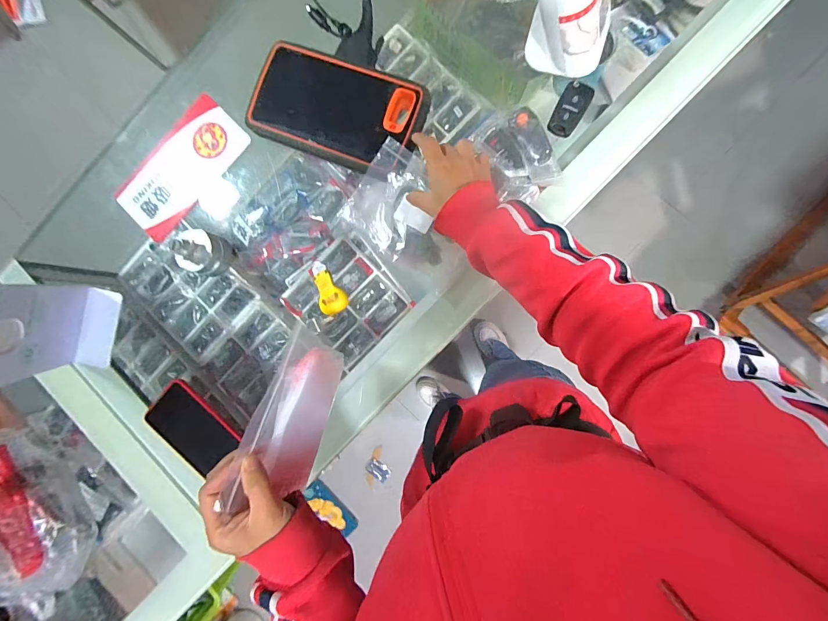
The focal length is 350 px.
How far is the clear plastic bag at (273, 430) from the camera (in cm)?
34.6
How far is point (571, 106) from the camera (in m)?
0.42
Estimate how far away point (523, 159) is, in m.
0.42
